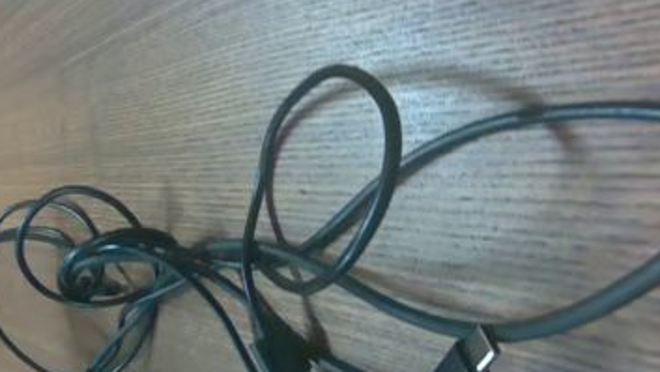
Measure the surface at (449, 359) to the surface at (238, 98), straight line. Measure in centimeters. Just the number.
11.6
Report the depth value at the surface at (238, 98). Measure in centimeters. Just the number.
21.5
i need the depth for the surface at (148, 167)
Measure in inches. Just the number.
10.2
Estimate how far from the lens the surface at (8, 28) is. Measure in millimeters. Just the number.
365
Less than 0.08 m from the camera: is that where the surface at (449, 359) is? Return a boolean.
false
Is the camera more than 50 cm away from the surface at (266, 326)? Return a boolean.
false
